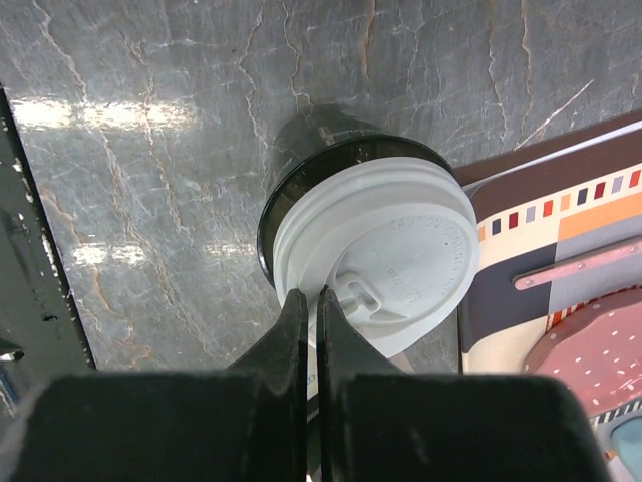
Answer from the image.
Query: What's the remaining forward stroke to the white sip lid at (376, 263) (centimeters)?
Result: Close to 0.8cm.
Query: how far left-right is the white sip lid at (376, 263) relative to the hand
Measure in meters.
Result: 0.023m to the right, approximately.
